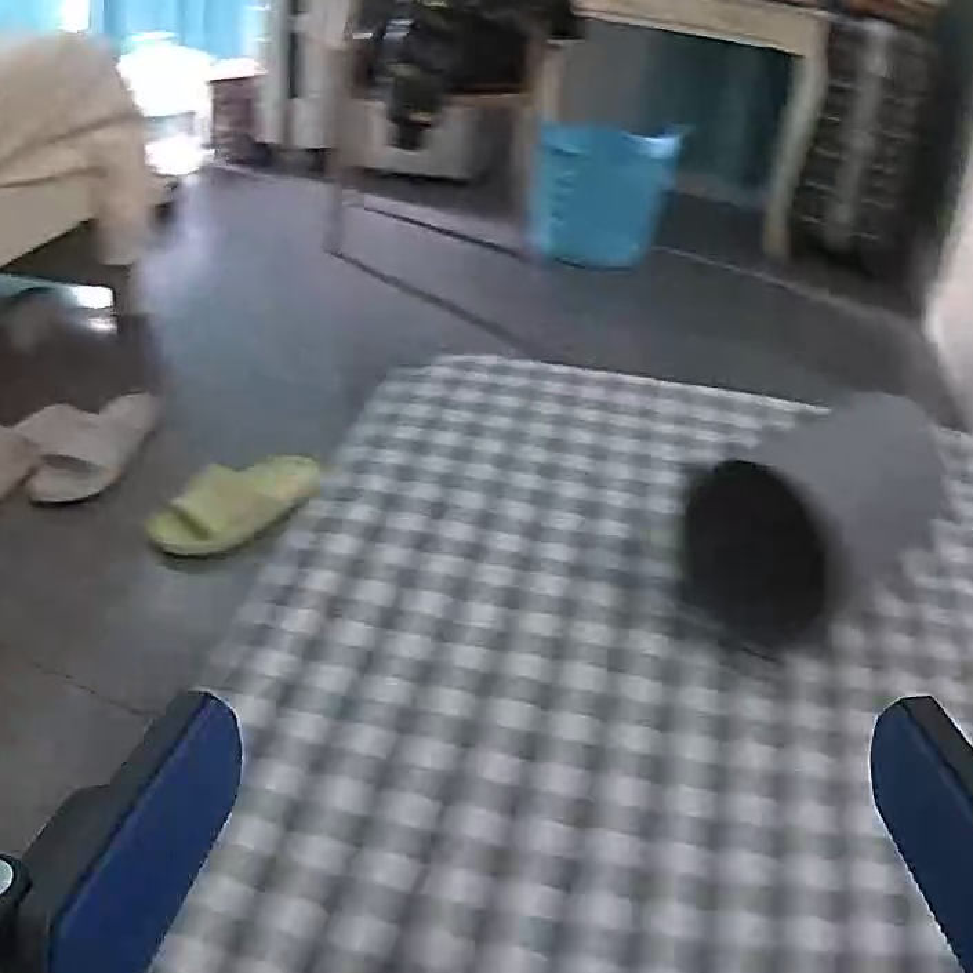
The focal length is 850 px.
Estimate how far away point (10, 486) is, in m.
1.069
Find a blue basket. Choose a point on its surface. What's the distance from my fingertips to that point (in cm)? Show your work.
Where the fingertips would meet: pixel (552, 692), depth ~ 13.1 cm
Blue basket: pixel (603, 182), depth ~ 190.5 cm
Forward = object depth - fingertip depth = 190.5 - 13.1 = 177.4 cm
Right of the fingertips ~ 11.5 cm
Down from the fingertips ~ -70.6 cm
Total distance = sqrt(forward**2 + right**2 + down**2) = sqrt(177.4**2 + 11.5**2 + (-70.6)**2) = 191.3 cm
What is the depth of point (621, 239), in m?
2.000
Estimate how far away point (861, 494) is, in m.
0.265
